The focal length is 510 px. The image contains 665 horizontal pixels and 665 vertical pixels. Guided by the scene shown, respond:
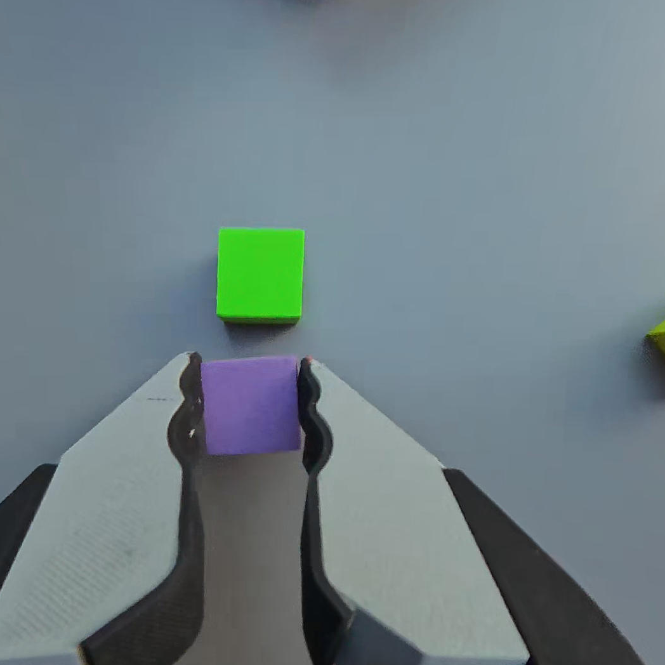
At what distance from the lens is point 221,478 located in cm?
16.9

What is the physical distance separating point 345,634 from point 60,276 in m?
0.155

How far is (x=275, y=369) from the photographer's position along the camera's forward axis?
0.134m

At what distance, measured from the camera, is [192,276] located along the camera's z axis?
17.4 cm

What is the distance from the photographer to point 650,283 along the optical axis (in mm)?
188

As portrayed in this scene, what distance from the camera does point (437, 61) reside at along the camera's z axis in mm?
186

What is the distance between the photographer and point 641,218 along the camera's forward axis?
0.621 feet

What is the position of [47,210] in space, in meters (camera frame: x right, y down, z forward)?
(-0.099, -0.041, 0.171)

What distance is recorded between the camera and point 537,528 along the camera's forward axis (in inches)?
7.03

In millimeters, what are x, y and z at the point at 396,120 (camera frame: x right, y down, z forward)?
(17, -66, 184)

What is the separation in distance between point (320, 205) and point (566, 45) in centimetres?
8.9

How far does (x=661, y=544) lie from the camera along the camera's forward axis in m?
0.182

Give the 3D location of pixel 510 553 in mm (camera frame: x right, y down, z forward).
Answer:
(26, 34, 78)

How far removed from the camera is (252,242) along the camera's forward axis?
15.1 centimetres
